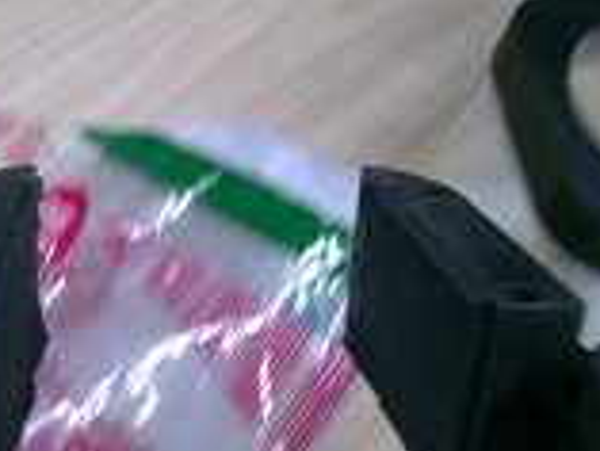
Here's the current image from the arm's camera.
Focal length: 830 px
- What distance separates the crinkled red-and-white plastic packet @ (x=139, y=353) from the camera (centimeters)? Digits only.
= 16.1
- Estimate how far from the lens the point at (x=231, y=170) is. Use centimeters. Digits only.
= 18.2
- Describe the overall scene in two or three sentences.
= A shiny, crinkled clear plastic wrapping with pink-red and white markings and a green strip lies on a pale wood-grain surface. Black gripper fingers reach in from the left and right edges. Part of a dark, rounded object with an opening is visible at the upper right.
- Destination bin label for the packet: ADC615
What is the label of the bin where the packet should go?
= The packet should go in the bin labelled ADC615.
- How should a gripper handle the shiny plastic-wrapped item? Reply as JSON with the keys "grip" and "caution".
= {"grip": "close gently and evenly from both sides", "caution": "the thin plastic may slip or tear if squeezed or pulled hard"}
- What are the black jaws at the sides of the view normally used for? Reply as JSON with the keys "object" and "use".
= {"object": "gripper fingers", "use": "grasping and holding objects so they can be picked up and moved"}
